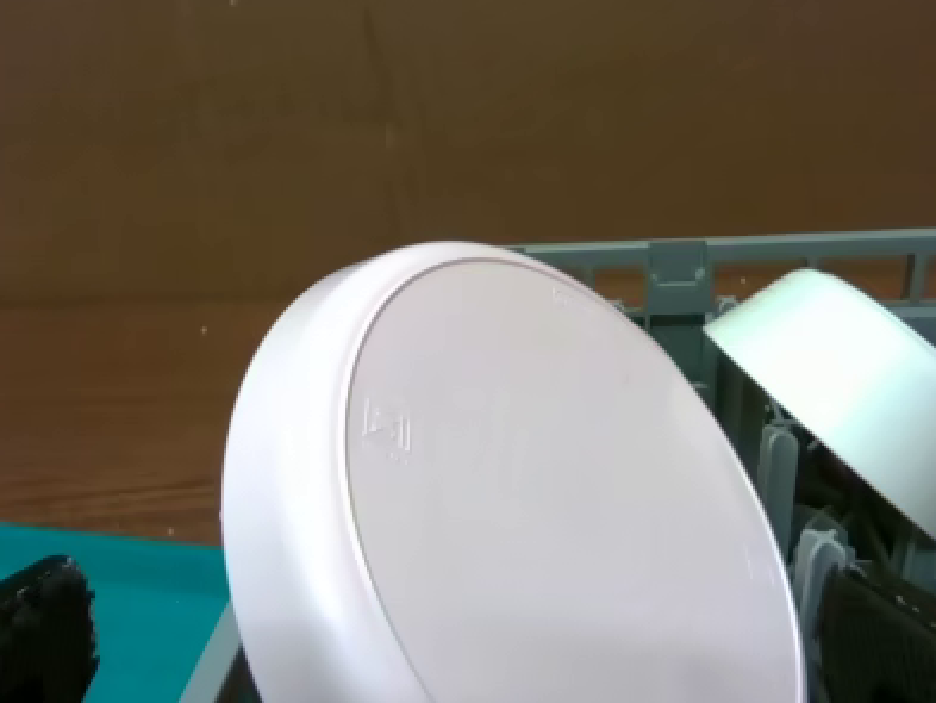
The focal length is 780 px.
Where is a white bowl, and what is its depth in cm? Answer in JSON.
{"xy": [872, 389], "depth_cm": 25.7}
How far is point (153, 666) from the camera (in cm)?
31.5
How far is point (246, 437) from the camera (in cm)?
14.9
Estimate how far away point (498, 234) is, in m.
0.62
